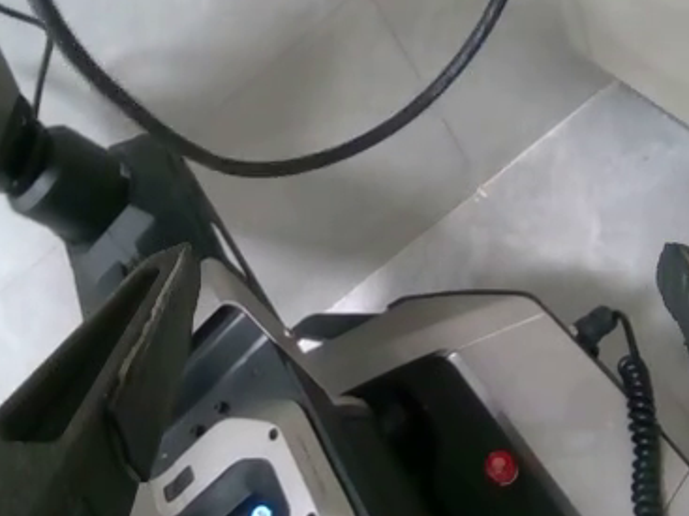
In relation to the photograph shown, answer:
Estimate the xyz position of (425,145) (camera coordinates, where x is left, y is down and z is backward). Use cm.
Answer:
(-11.6, -16.0, -87.4)

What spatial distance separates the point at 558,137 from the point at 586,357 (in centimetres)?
47.9

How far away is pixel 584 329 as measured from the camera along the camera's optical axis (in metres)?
0.586

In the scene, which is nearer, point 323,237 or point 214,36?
point 214,36

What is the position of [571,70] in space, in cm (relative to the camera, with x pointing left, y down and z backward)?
(-32.8, -27.1, -87.2)

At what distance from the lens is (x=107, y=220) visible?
54.2 centimetres

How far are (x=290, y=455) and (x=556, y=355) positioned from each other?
29.6 centimetres

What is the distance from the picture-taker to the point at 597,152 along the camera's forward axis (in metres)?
0.875

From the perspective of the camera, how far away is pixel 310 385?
42.2 centimetres

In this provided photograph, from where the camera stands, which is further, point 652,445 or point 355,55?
point 355,55

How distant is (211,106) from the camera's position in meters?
0.713

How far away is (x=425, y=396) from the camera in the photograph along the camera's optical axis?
23.83 inches

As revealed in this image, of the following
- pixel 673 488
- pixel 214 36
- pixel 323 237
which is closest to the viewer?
pixel 673 488

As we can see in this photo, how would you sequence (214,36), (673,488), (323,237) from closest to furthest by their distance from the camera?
(673,488), (214,36), (323,237)

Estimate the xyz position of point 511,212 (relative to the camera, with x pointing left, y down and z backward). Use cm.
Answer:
(-25.2, -6.7, -91.3)

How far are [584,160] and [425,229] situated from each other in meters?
0.265

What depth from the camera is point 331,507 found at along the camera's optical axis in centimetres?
34.2

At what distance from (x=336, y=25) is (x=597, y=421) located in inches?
19.86

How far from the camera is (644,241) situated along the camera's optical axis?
0.787m

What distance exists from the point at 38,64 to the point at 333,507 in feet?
1.670

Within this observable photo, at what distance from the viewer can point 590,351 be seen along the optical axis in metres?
0.579

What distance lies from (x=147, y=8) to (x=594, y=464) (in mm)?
592
